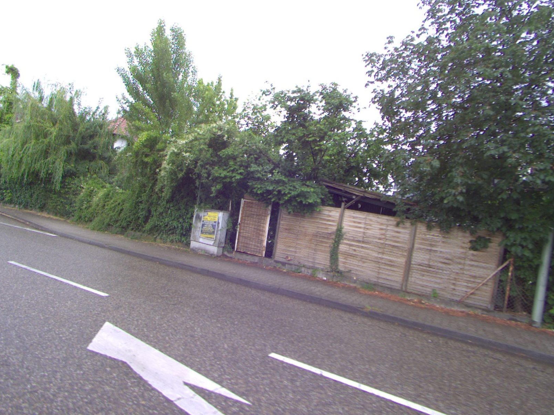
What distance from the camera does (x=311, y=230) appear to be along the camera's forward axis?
995 cm

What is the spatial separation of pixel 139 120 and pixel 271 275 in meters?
8.11

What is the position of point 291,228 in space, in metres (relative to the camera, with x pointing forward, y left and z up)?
(10.25, -0.41, -0.60)

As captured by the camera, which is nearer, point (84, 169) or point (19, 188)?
point (84, 169)

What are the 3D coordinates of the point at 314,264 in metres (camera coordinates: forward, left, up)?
(9.85, -1.06, -1.58)

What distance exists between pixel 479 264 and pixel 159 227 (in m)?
10.0

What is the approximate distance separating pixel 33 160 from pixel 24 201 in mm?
5306

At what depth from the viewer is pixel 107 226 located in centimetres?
1398

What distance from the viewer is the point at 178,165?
33.4 feet

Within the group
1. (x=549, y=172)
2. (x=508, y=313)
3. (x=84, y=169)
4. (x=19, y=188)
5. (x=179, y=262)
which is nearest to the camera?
(x=549, y=172)

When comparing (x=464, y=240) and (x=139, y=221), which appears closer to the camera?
(x=464, y=240)

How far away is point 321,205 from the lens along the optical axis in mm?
10162

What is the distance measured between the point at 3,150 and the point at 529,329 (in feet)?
75.7

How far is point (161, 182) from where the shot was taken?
10792mm

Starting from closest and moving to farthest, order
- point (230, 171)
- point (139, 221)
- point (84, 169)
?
point (230, 171) → point (139, 221) → point (84, 169)

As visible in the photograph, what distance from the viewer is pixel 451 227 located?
324 inches

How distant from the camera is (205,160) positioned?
9826 mm

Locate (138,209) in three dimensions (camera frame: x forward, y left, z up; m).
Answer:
(12.61, 5.23, -0.05)

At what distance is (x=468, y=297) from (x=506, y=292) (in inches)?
90.1

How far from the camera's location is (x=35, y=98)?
17366 millimetres

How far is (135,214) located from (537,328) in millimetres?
12184

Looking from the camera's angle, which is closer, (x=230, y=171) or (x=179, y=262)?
(x=179, y=262)

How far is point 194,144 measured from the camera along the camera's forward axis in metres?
9.79
